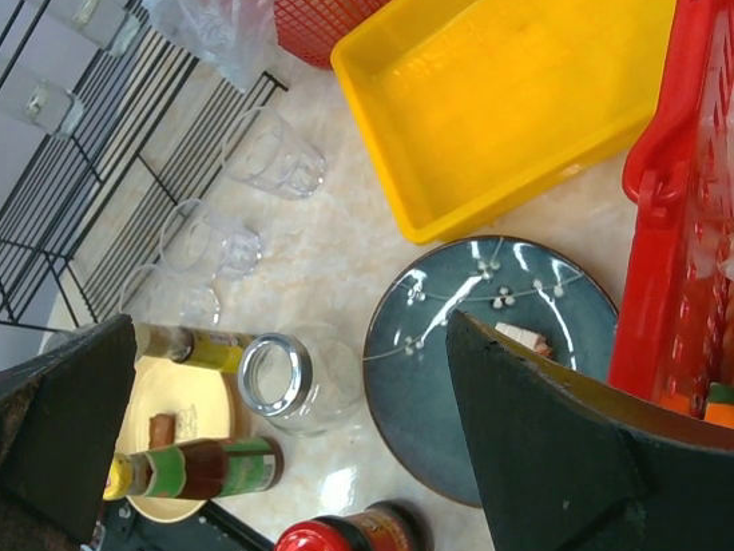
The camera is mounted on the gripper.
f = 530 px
The side offset from the fingertips to the blue plate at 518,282 works out to 17.7 centimetres right.
The photo places the blue plate at a depth of 42.7 centimetres.
Measured against the claw, the yellow tray at 510,71 lies right.
From the end effector fingertips to the red lid it is 25.5 centimetres.
The scene depth at the yellow tray at 510,71 is 49.1 centimetres.
